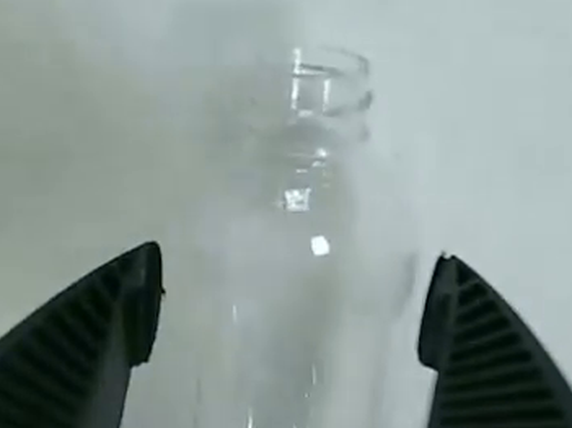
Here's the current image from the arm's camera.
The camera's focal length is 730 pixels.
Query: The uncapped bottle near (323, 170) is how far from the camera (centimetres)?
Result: approximately 14.7cm
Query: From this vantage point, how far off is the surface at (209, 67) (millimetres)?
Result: approximately 136mm
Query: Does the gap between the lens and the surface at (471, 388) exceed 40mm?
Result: yes
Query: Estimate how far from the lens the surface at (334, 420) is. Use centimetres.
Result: approximately 17.3cm
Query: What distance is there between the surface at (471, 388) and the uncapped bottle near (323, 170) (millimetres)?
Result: approximately 59mm
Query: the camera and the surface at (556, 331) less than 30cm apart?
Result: yes
